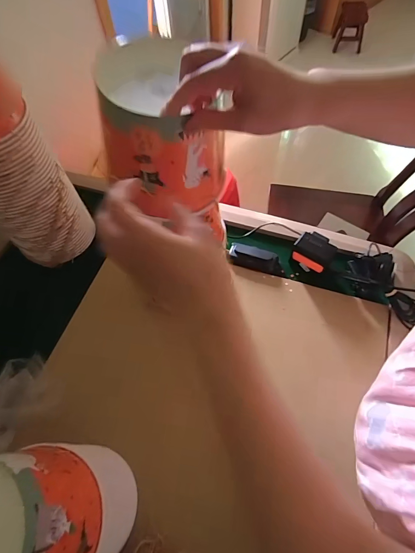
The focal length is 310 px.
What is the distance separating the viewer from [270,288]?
2.167 feet

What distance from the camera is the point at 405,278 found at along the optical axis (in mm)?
657

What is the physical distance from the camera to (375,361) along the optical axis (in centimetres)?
59.9

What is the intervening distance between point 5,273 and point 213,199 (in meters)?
0.641

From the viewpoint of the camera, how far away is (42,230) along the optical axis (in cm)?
61.4

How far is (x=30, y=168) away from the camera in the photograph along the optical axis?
516 mm

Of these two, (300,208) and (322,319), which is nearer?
(322,319)

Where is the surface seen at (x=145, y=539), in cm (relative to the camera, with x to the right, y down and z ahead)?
(-8.9, 37.7, 44.9)

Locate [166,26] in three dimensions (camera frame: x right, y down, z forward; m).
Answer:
(-0.214, -1.310, 1.642)

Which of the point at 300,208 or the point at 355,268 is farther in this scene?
the point at 300,208

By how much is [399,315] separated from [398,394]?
31.7 cm

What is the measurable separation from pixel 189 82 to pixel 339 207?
1.135m

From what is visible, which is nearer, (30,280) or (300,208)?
(30,280)

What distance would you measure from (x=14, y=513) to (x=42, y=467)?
0.055 m

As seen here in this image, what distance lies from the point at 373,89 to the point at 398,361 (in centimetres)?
29.5

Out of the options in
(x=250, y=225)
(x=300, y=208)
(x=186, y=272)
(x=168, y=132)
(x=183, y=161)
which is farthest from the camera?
(x=300, y=208)

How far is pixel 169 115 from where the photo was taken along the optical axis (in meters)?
0.284

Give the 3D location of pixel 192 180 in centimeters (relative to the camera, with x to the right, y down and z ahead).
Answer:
(-1.7, -10.9, 35.5)

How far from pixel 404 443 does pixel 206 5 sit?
2335mm

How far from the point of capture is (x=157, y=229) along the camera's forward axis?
234mm

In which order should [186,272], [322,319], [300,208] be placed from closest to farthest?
[186,272] < [322,319] < [300,208]

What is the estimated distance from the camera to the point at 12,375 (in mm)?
555

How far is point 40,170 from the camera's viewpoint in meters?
0.532
